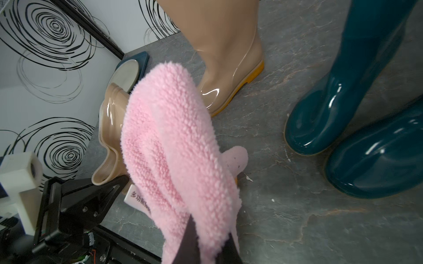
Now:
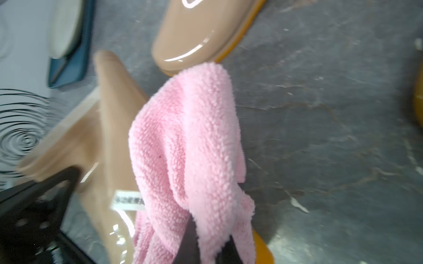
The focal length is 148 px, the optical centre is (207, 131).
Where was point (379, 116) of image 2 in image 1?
[276, 140]
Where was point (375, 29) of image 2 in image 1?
[275, 108]
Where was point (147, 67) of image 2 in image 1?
hidden
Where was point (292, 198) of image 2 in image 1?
[246, 176]
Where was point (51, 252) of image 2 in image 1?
[88, 233]
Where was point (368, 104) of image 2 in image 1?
[273, 135]
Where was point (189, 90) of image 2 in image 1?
moved
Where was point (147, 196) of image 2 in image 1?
moved
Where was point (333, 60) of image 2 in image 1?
[262, 118]
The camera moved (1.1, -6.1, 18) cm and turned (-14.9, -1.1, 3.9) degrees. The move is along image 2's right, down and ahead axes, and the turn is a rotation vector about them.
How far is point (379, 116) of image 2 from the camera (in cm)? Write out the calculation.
Same point in image 1: (276, 140)
Lens distortion: small
With the camera's turn undone = (276, 140) rotated by (14.9, 1.1, -3.9) degrees = (280, 96)
Disparity in x = 280 − 379 = -99 px
Pixels from centre = 280 − 207 = 73 px
Depth = (focal length × move right − pixels from centre × move ahead) ÷ disparity = (148 × 1.1 − 73 × 18) ÷ (-99) = (162.8 − 1314) ÷ (-99) = -1151.2 ÷ (-99) = 11.6 cm
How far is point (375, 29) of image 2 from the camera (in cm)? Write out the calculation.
Same point in image 1: (275, 108)
Lens distortion: small, but non-square pixels can throw off triangulation
Depth by eye ≈ 12.5 cm
